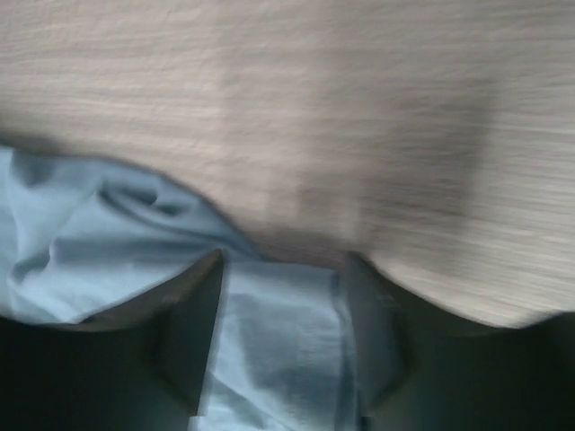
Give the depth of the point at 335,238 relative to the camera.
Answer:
About 0.17 m from the camera.
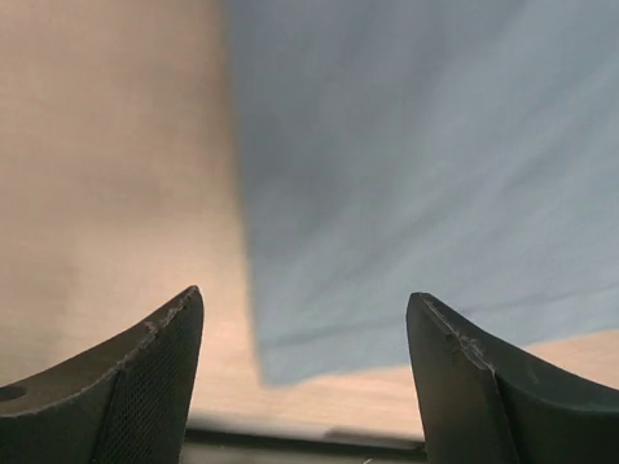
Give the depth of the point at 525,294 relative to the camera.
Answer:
About 0.22 m from the camera.
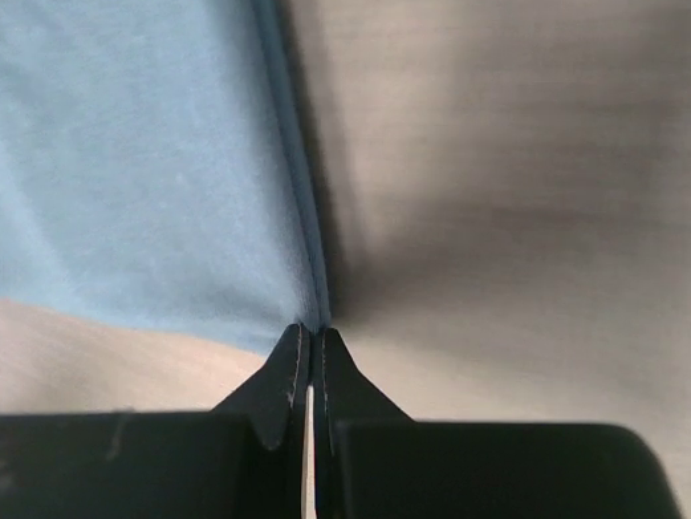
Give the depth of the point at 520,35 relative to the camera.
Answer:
About 0.10 m from the camera.
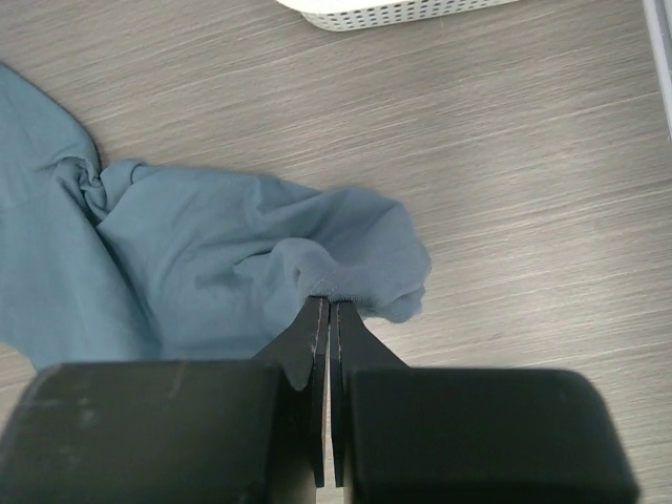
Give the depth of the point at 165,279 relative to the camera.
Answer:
About 0.44 m from the camera.
